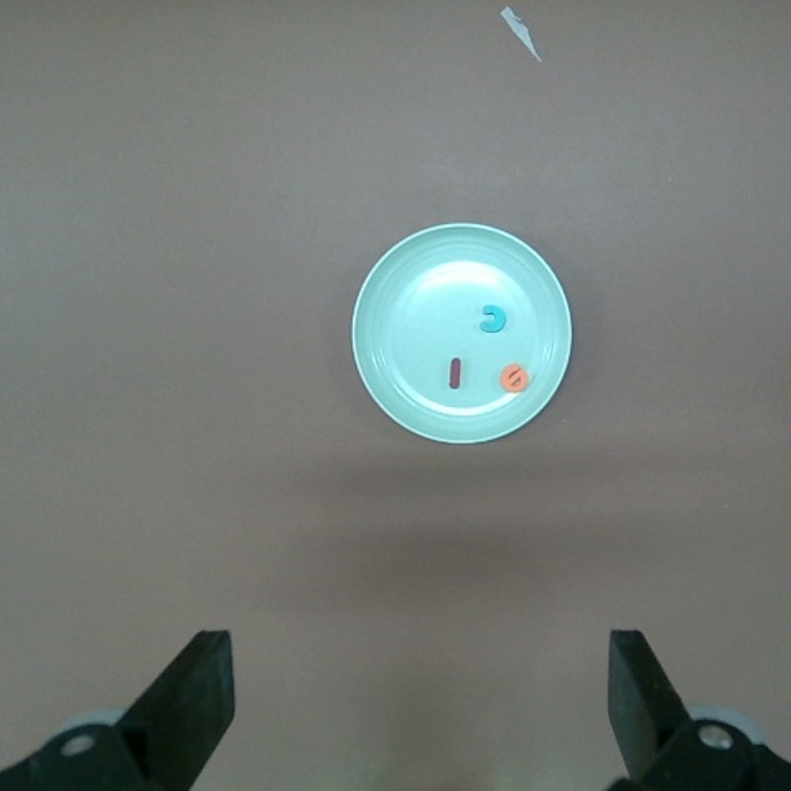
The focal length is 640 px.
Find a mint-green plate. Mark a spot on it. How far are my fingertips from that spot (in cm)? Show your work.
Where the fingertips would meet: pixel (423, 644), depth ≈ 16.4 cm
Mint-green plate: pixel (419, 320), depth ≈ 59.1 cm
Forward = object depth − fingertip depth = 59.1 − 16.4 = 42.7 cm
Right of the fingertips ≈ -3.0 cm
Down from the fingertips ≈ -13.8 cm
Total distance = √(forward² + right² + down²) = √(42.7² + (-3.0)² + (-13.8)²) = 45.0 cm
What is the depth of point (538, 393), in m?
0.58
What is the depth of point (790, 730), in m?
0.65
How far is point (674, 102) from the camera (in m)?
0.56
